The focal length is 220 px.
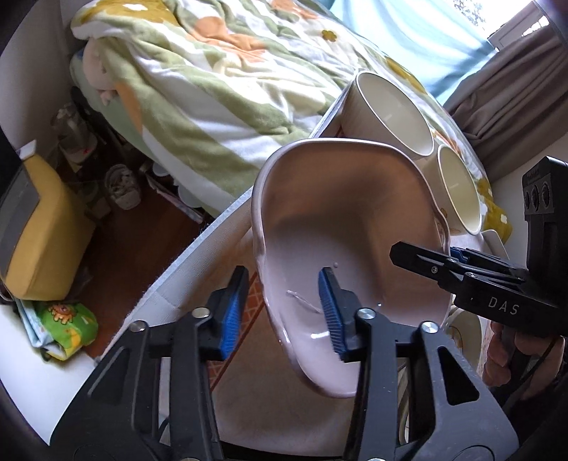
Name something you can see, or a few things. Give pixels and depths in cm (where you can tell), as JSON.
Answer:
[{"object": "white bowl", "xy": [390, 110], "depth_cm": 24.0}, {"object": "yellow seat", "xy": [42, 231]}, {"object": "cream bowl", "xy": [459, 187], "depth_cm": 23.4}, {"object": "pale pink irregular dish", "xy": [351, 227], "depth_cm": 18.7}, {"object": "flowered blanket", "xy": [212, 88], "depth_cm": 35.5}]

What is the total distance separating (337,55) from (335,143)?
799 mm

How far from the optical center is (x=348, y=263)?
177mm

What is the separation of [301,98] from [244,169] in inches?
8.34

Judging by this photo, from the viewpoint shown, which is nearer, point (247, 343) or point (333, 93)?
point (247, 343)

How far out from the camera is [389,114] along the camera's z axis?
24.4 cm

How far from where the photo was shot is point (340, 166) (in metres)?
0.147

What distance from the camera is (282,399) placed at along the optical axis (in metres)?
0.126

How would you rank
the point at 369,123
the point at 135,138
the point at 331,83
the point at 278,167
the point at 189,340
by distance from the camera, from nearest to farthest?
1. the point at 189,340
2. the point at 278,167
3. the point at 369,123
4. the point at 135,138
5. the point at 331,83

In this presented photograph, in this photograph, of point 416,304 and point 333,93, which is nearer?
point 416,304

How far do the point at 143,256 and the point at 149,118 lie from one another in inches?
24.15

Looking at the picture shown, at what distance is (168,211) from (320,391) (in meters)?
0.911

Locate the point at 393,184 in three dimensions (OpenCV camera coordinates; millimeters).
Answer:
(91, -28, 165)

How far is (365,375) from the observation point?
0.159 feet

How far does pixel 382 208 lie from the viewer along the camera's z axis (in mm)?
180

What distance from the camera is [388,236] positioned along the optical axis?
181 mm

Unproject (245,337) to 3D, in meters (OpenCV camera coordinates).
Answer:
(-0.027, 0.082, 0.134)

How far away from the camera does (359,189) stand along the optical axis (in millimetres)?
172
